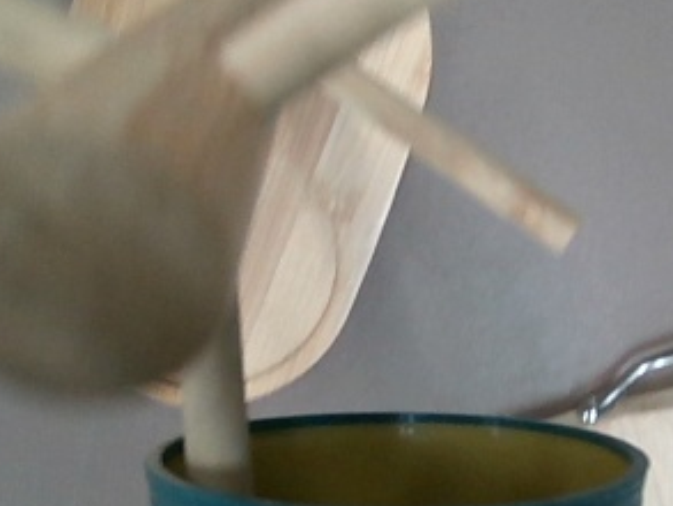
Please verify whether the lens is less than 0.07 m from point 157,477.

no

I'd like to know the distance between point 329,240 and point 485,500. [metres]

about 0.211 m

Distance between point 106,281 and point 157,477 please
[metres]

about 0.059 m

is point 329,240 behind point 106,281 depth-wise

yes

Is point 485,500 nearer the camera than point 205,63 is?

no

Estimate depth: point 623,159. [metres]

about 0.364 m

